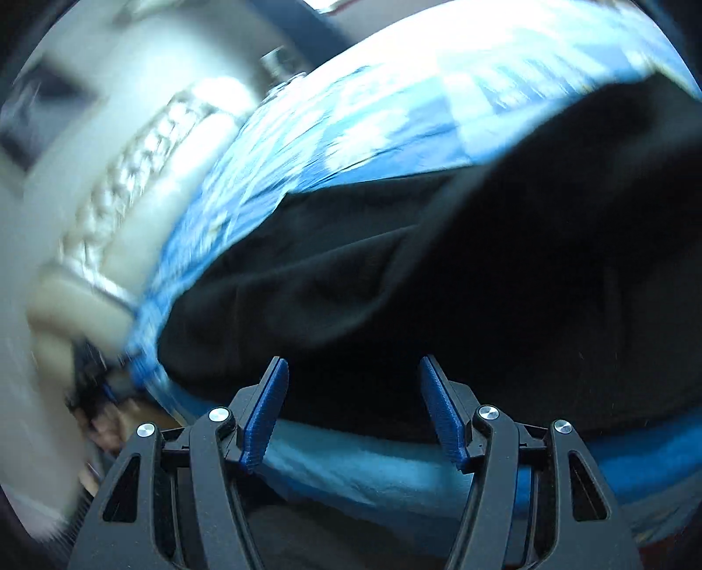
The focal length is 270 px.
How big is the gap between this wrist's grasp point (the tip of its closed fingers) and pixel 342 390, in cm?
3.1

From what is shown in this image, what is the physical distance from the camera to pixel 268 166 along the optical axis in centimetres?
48.0

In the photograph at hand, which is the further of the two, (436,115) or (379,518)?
(436,115)

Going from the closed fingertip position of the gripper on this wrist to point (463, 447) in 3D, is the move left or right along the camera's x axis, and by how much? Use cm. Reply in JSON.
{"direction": "right", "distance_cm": 3.1}

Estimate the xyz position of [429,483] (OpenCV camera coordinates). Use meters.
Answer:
(0.036, 0.091, 0.102)

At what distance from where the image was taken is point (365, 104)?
1.147ft

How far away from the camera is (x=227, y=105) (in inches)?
46.82

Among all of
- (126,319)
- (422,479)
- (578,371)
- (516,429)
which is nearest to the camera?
(516,429)

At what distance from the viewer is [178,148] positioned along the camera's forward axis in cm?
101.9

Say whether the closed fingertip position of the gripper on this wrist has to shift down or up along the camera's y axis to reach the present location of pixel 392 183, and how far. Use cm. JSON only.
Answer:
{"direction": "up", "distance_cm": 12.2}

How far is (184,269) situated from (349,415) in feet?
1.996

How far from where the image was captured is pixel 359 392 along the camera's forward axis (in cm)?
14.5

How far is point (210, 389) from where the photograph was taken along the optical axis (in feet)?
0.766

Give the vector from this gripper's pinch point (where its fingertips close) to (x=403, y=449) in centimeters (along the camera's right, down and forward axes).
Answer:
(2.4, 4.3, -1.0)

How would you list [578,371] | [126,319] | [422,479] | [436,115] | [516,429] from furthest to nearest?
[126,319], [436,115], [422,479], [578,371], [516,429]

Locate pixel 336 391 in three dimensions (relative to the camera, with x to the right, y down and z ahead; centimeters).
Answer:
(-1.1, 5.8, 15.3)

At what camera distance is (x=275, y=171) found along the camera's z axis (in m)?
0.431

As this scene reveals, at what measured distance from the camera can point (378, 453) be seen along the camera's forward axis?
0.126 meters

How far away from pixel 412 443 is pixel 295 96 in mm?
1150

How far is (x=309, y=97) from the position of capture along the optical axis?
64.7cm

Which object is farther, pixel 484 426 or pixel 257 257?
pixel 257 257

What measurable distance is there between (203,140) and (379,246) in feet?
4.930

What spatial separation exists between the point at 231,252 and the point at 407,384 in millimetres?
267

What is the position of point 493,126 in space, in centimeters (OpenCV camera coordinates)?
(11.9, -14.5, 17.3)

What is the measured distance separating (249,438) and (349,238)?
0.156m

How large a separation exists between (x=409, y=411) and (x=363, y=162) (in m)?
0.242

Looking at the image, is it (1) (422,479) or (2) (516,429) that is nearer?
(2) (516,429)
